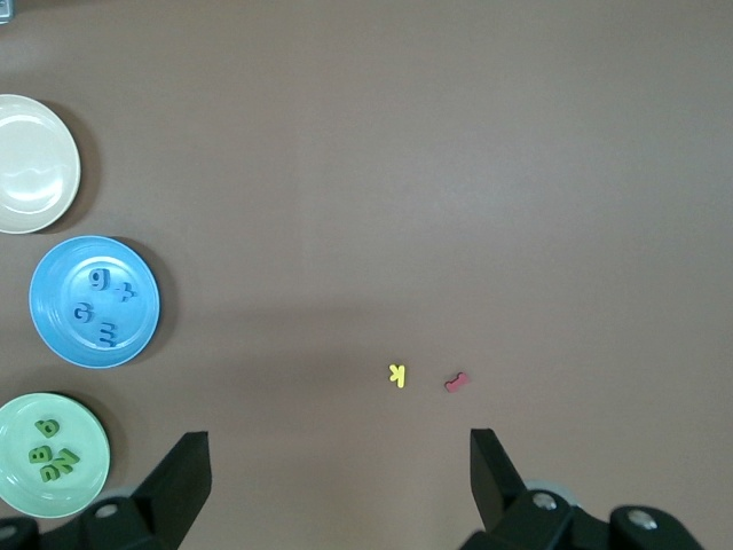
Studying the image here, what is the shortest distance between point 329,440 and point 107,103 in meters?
0.600

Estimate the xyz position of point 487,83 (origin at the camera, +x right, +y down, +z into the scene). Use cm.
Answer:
(16.5, -27.1, 61.6)

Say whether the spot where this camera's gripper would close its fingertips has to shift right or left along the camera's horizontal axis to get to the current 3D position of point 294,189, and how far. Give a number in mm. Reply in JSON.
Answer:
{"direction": "left", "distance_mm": 97}

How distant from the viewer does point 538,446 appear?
657mm

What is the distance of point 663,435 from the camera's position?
2.119ft

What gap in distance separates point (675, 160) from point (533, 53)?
24.8 centimetres

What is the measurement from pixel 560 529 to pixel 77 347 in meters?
0.753

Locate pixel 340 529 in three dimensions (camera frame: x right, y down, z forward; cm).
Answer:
(-4.4, 39.4, 68.5)

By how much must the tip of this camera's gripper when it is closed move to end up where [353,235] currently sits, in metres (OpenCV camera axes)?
(-0.012, -0.120, 0.480)

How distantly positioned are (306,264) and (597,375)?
456 mm

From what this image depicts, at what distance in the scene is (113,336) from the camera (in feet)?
2.197

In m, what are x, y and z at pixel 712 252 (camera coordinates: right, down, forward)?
(0.486, -0.034, 0.620)

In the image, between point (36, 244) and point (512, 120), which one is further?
point (36, 244)

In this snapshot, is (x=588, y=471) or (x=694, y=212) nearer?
(x=694, y=212)

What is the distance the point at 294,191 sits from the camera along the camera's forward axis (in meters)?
0.643

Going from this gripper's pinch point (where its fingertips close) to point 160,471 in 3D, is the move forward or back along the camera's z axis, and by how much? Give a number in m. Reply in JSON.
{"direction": "back", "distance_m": 0.043}

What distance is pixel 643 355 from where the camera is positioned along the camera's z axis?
63.8 cm

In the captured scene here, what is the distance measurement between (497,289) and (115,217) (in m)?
0.577

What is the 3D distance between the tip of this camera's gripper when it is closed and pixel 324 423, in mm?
536

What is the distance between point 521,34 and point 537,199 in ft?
0.748

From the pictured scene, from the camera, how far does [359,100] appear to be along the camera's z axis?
0.627 m

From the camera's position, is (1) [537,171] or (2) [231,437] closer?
(1) [537,171]

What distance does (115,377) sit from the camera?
683 mm

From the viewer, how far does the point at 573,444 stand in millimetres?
654

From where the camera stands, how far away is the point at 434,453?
0.666 m
